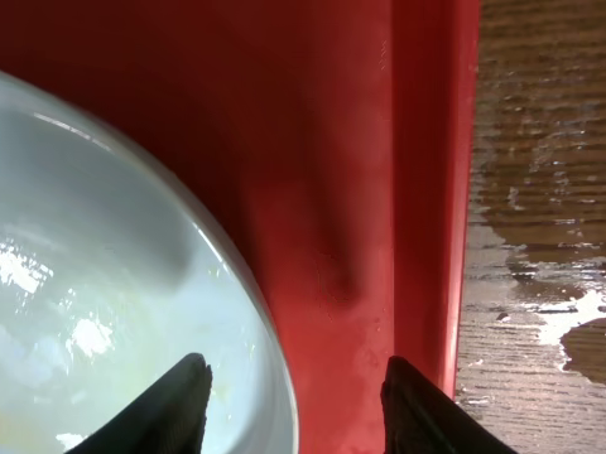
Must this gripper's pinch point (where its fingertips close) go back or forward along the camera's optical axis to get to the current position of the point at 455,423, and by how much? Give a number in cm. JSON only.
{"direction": "back", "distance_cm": 3.1}

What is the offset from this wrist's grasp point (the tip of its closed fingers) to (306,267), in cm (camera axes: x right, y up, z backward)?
(0.3, 2.3, -1.9)

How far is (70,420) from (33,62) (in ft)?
0.366

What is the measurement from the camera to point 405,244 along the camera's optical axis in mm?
107

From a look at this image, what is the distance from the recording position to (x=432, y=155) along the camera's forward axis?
98mm

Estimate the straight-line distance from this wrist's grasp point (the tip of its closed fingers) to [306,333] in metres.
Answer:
0.027

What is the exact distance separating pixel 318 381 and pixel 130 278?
65 mm

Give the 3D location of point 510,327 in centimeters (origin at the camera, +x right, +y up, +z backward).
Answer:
(5.8, -2.8, -11.5)

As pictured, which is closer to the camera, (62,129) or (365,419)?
(62,129)

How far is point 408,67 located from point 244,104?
0.040m

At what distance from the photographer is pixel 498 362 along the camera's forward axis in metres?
0.119

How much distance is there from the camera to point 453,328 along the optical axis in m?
0.114

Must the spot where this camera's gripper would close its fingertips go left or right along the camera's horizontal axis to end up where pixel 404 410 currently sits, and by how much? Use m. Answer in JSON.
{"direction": "right", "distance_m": 0.022}

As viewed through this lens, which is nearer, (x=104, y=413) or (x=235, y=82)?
(x=235, y=82)

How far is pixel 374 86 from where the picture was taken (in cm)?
9.5

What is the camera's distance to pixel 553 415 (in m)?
0.123

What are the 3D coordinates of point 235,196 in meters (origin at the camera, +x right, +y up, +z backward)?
(-0.018, 0.008, -0.110)

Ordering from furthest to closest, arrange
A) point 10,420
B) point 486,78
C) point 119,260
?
1. point 10,420
2. point 119,260
3. point 486,78

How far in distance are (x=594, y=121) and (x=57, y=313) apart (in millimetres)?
152

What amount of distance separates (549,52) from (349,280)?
7.1cm

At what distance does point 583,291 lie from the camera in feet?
0.352

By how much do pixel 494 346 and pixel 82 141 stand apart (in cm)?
12.6

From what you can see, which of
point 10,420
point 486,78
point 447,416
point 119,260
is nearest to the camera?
point 447,416

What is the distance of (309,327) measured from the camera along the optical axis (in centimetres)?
12.1

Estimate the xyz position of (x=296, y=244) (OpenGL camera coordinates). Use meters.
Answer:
(-0.002, -0.005, -0.112)

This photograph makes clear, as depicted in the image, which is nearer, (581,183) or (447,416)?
(447,416)

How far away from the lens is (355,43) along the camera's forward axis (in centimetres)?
9.3
